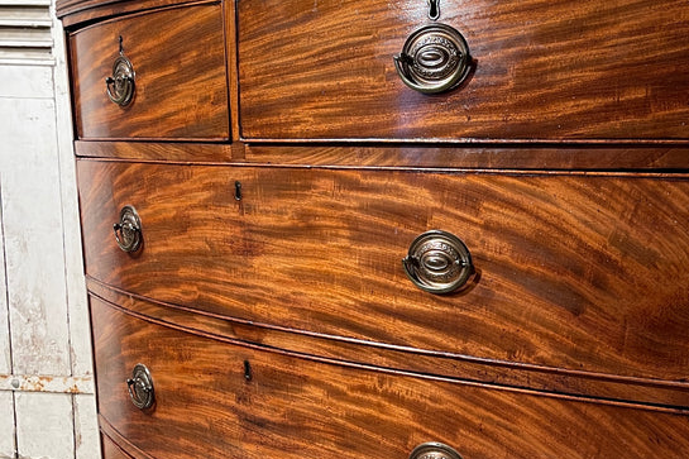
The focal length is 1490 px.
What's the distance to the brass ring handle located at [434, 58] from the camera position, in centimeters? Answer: Approx. 146.4 centimeters.
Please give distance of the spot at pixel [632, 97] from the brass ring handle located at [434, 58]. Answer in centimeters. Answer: Approx. 21.5 centimeters.
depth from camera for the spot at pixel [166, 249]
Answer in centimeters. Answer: Approx. 180.5 centimeters.
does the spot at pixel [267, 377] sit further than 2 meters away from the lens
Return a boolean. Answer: False
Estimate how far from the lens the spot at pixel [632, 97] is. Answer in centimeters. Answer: Approx. 137.1 centimeters.
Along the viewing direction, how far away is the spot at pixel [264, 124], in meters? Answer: Approx. 1.624 meters.
